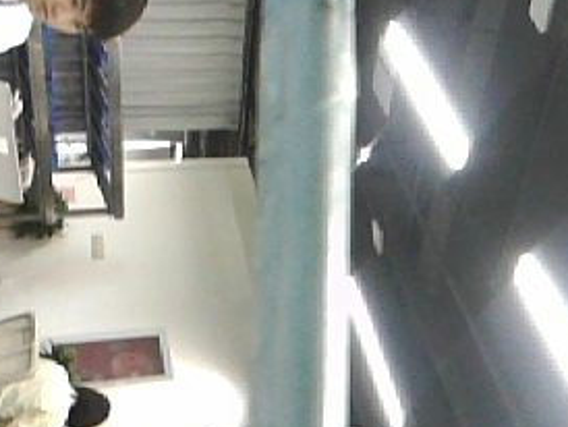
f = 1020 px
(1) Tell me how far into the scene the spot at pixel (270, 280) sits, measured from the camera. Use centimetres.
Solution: 9.6 centimeters.
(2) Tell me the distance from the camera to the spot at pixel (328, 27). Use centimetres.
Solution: 9.5 centimeters.
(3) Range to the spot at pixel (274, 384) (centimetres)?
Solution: 9.6 centimeters.
